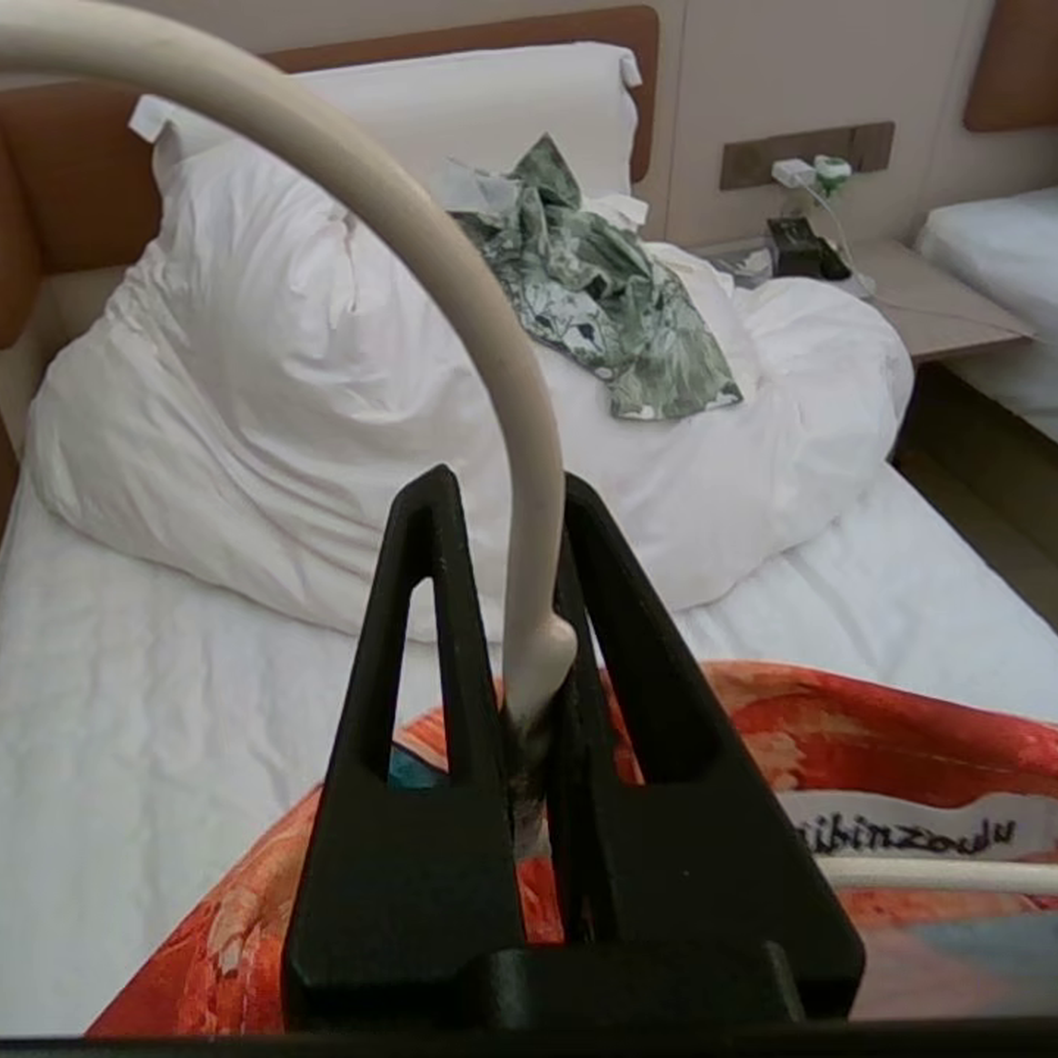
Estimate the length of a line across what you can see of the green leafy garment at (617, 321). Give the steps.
Physical size: about 35.7 cm
Endpoints: (484, 174), (699, 411)
Apparent size = sqrt((699 - 484)^2 + (411 - 174)^2) = 320 px
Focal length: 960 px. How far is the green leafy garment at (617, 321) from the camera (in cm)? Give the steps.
Depth = focal length * physical size / apparent size = 960 * 35.7 / 320 = 107.1 cm
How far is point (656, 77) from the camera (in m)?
1.732
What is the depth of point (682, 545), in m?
1.046
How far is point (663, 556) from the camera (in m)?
1.039
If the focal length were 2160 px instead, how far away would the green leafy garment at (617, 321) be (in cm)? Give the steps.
Depth = focal length * physical size / apparent size = 2160 * 35.7 / 320 = 241.0 cm
